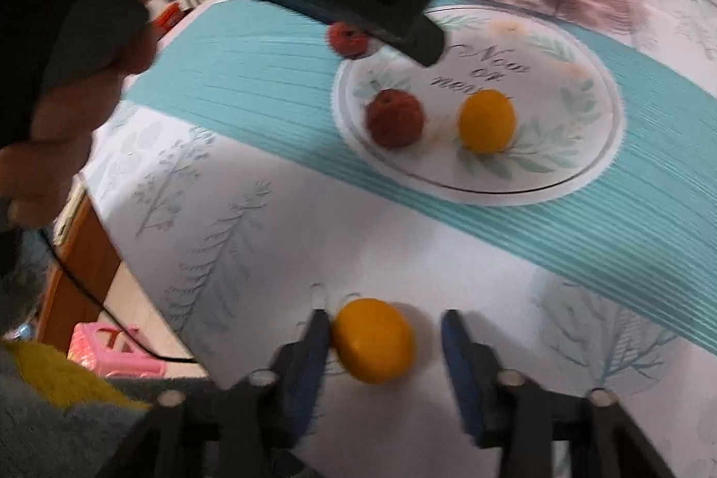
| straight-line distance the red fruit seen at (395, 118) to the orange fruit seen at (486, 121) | 0.046 m |
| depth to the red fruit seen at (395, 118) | 0.153 m |
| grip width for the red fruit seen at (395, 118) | 0.032 m |
